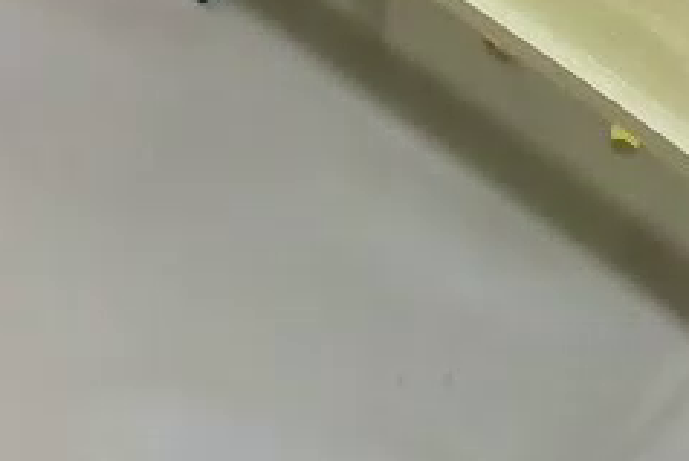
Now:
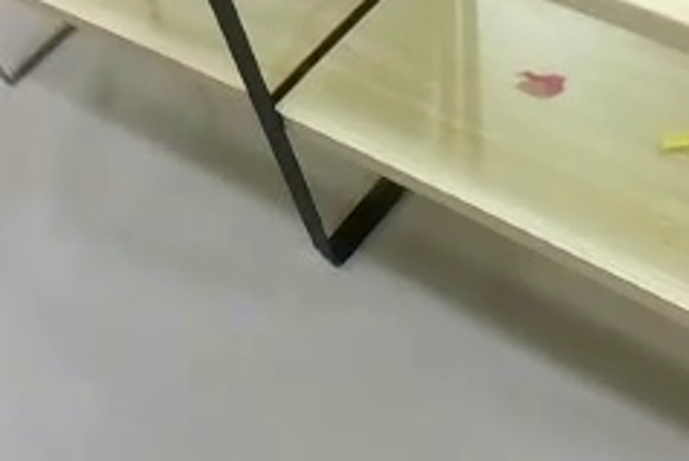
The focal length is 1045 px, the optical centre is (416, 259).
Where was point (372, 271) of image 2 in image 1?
[238, 14]
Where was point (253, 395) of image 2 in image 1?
[94, 128]
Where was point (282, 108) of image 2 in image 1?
out of view
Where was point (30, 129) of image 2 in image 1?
out of view
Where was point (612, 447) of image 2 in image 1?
[473, 232]
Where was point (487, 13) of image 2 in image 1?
out of view
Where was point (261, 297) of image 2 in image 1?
[114, 25]
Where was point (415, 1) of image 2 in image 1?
out of view
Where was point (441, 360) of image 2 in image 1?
[301, 117]
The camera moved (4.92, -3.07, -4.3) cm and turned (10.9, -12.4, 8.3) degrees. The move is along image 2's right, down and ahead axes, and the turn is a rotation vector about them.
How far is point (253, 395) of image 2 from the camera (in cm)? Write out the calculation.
Match in image 1: (94, 128)
Lens distortion: too large to triangulate
Depth ≈ 69.1 cm
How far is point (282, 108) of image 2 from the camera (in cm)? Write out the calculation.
Match in image 1: out of view, so can't triangulate
Depth ≈ 61.5 cm
